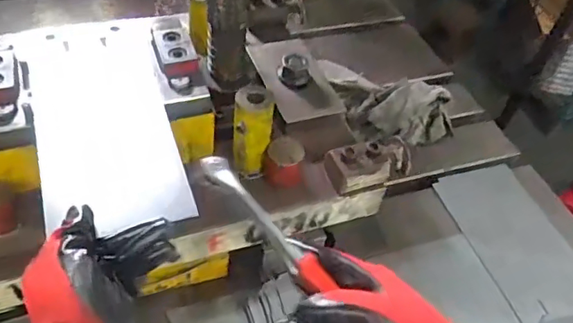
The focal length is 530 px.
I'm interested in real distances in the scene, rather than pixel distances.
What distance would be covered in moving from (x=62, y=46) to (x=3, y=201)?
18.2cm

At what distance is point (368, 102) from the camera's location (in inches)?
32.49

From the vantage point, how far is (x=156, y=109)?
0.53 m

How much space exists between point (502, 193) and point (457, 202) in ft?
0.24

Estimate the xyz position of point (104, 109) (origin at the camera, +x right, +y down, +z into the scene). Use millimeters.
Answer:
(-183, -52, 528)

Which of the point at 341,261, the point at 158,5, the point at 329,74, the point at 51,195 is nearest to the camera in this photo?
the point at 341,261

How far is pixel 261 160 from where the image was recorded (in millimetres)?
578

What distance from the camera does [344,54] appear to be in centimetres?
111.9

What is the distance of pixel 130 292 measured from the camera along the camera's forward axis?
40.8 centimetres

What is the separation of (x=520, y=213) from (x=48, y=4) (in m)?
1.23

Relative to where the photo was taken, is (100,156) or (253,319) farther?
(253,319)

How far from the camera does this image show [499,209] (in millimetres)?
772

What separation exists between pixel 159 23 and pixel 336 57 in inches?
22.60

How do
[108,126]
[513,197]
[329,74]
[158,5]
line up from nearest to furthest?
1. [108,126]
2. [513,197]
3. [329,74]
4. [158,5]

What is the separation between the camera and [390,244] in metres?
0.70

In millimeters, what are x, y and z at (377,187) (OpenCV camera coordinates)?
(101, 29, 589)

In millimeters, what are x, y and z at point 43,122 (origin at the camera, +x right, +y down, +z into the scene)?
(-233, -38, 503)

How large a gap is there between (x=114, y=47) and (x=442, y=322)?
43.7 cm

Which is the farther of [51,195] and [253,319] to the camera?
[253,319]

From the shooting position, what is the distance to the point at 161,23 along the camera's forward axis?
61.4cm

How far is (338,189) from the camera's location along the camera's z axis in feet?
1.91

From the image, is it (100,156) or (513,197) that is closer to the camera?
(100,156)

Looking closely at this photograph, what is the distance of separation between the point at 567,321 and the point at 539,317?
32mm
